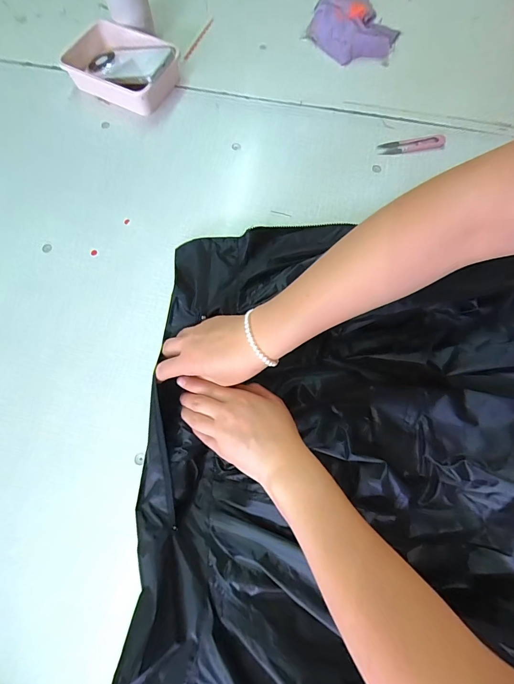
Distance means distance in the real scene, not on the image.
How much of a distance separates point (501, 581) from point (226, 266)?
460 millimetres

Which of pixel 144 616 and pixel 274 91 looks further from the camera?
pixel 274 91

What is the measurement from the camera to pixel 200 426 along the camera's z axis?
13.88 inches

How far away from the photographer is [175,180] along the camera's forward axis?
20.64 inches

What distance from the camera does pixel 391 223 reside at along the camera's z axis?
0.897 feet

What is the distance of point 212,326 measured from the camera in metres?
0.34

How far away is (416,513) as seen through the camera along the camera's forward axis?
37.5 centimetres

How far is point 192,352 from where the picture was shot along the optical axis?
33.9 centimetres

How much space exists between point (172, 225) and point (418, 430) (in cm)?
42.9

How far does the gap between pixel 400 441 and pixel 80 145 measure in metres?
0.65

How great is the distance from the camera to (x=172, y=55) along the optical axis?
0.54 metres

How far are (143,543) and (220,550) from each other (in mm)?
81

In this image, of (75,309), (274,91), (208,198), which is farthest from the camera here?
(274,91)

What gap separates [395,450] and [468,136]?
19.85 inches

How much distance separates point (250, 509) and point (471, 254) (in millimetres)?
320

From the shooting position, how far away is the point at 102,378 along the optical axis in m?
0.44

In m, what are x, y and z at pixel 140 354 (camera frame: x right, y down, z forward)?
(-0.150, 0.016, 0.444)

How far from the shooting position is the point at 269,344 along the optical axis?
31.4 cm

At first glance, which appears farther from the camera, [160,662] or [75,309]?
[75,309]

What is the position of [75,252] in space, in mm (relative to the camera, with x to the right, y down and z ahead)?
(-259, -128, 491)

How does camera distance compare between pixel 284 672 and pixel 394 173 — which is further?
pixel 394 173

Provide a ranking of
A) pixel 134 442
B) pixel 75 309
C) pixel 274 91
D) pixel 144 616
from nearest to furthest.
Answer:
pixel 144 616 < pixel 134 442 < pixel 75 309 < pixel 274 91

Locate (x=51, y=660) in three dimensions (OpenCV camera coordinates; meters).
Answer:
(-0.205, 0.318, 0.343)
